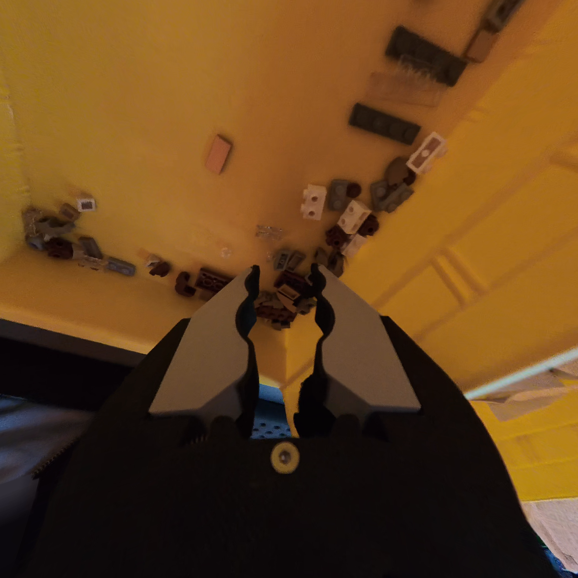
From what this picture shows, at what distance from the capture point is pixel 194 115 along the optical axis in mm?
111

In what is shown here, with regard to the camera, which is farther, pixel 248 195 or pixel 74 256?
pixel 74 256

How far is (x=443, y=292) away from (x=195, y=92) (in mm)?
135

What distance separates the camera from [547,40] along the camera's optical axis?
0.291ft

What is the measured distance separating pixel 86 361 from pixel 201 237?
0.21 metres

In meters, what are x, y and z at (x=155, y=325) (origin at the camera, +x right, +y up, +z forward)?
(-0.089, -0.024, 0.162)

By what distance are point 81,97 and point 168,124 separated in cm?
3.7

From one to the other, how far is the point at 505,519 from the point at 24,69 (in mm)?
209

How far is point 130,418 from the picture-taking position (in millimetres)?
61

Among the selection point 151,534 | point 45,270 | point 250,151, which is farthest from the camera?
point 45,270

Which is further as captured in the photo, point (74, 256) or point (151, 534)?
point (74, 256)

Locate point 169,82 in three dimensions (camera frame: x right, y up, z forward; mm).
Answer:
(-51, 88, 104)

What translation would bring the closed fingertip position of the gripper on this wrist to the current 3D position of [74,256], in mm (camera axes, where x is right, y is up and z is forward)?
(-139, 8, 6)

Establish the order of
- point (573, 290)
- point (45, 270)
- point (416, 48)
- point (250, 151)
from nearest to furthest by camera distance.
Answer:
point (573, 290) < point (416, 48) < point (250, 151) < point (45, 270)

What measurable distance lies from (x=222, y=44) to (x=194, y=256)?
4.29 inches

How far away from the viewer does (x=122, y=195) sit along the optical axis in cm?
13.7

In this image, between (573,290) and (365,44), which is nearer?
(573,290)

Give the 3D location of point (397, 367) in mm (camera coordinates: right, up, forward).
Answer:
(33, -24, 74)

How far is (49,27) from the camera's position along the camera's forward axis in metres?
0.09

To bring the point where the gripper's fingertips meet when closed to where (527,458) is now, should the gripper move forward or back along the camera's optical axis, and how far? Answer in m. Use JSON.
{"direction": "forward", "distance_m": 0.087}

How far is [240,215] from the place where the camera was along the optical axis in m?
0.14

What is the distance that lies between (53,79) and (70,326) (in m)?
0.12

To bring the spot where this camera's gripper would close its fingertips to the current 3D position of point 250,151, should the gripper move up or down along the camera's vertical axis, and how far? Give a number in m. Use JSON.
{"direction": "up", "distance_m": 0.056}

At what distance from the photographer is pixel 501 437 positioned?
26.1cm

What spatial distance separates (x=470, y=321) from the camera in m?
0.09

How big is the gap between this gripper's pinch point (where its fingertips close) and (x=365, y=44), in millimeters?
106

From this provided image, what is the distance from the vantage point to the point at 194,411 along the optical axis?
6.3 centimetres
